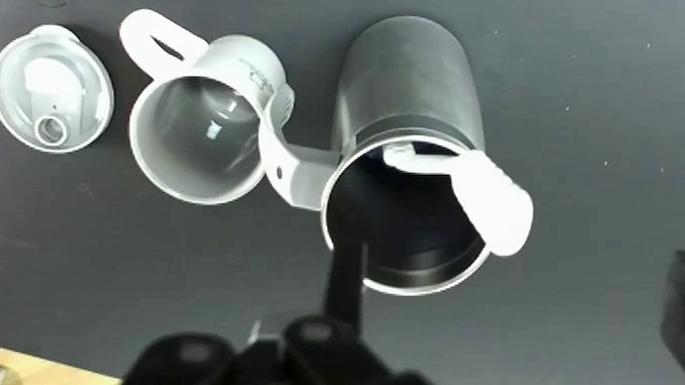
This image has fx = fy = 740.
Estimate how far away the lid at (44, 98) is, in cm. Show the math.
True span ~ 8.8 cm
Edge pixels: (11, 132), (91, 52)
Apparent span = sqrt((91 - 11)**2 + (132 - 52)**2) = 113 px
Depth = focal length * true span / apparent span = 740 * 8.8 / 113 = 57.6 cm
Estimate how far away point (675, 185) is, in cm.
59.0
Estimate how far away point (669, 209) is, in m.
0.599
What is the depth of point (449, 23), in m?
0.535
